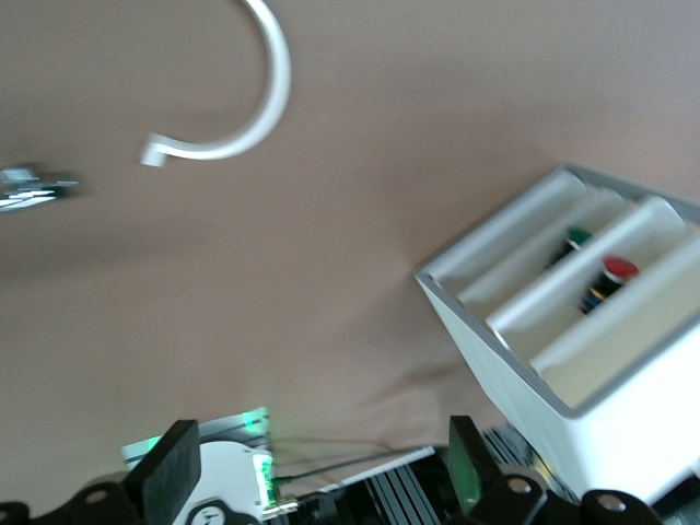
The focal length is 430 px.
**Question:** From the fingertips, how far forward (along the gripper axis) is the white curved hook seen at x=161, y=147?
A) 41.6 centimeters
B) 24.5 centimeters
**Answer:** B

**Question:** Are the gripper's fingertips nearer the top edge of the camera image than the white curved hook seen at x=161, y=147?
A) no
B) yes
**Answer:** A

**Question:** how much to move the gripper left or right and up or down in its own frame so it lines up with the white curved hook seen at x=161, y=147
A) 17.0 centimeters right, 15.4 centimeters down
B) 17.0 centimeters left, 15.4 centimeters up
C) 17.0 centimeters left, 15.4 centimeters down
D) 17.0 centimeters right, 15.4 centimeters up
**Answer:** B

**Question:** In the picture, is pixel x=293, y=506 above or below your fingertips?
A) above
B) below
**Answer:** B

